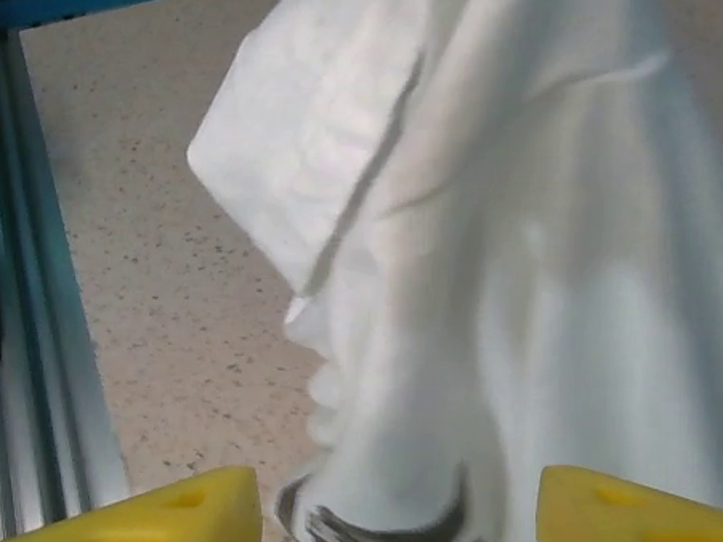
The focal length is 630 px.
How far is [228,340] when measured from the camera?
0.364m

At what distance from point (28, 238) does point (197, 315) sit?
0.136 m

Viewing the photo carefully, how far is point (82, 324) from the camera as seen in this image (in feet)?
1.226

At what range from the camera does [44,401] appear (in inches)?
13.65

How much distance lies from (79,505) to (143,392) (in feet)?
0.206

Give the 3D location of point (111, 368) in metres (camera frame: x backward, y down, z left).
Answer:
(-0.355, 0.054, 0.139)

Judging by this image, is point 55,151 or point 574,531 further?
point 55,151

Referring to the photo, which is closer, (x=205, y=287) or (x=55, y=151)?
(x=205, y=287)

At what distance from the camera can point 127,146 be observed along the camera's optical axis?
18.24 inches

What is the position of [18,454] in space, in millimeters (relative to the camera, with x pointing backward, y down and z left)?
(-327, 94, 175)

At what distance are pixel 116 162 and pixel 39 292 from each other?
114 millimetres

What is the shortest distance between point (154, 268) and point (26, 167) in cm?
14.4

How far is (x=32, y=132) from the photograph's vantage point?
47.6 centimetres

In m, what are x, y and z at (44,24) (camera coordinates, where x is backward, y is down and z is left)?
(-0.582, -0.226, 0.291)

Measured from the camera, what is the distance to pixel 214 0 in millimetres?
580

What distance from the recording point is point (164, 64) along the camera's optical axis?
0.522m

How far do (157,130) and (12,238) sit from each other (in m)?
0.127

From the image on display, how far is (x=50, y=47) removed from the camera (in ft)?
1.773

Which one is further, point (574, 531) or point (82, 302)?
point (82, 302)

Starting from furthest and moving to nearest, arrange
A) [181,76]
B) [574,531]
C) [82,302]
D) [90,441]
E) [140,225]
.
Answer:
[181,76] → [140,225] → [82,302] → [90,441] → [574,531]

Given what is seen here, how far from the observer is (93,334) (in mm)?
369

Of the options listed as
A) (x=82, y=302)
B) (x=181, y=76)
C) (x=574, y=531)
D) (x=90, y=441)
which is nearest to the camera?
(x=574, y=531)

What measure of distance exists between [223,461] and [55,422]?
0.096 m
